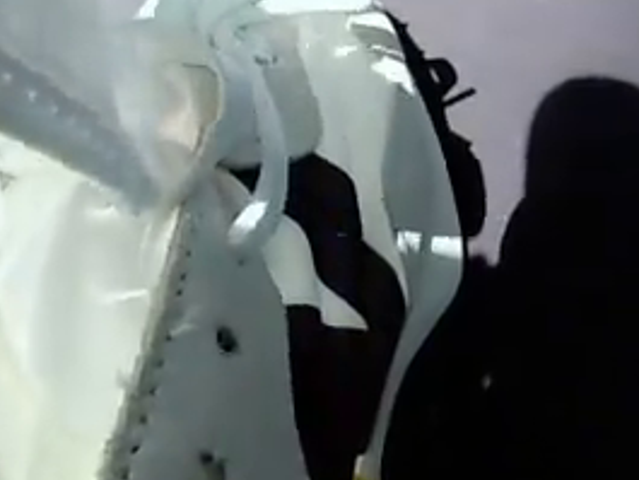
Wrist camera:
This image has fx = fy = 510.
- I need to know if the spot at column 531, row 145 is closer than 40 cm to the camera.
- yep
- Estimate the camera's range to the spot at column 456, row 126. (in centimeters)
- 17.0 cm
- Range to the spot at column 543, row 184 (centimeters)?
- 15.5 cm
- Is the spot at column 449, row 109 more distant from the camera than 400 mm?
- nope
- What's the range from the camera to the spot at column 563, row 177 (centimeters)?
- 15.3 cm
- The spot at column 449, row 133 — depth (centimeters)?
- 17.0 cm
